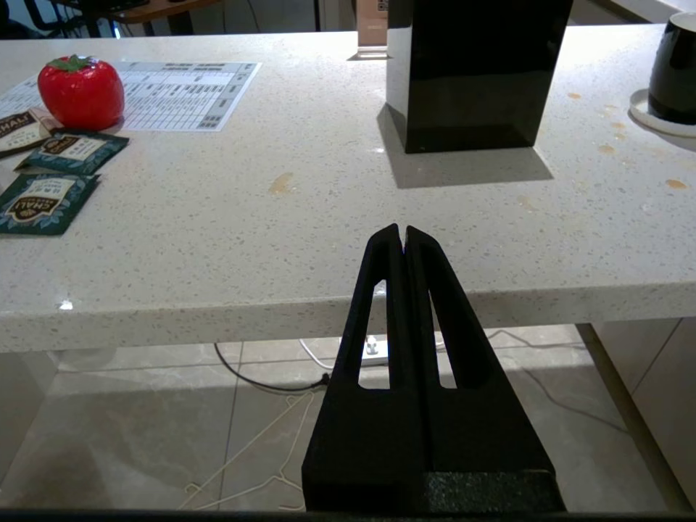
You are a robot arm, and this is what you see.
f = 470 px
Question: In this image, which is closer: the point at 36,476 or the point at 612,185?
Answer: the point at 612,185

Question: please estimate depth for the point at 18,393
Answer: 1.188 metres

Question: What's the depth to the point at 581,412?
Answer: 1.206 metres

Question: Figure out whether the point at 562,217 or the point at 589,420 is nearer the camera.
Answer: the point at 562,217

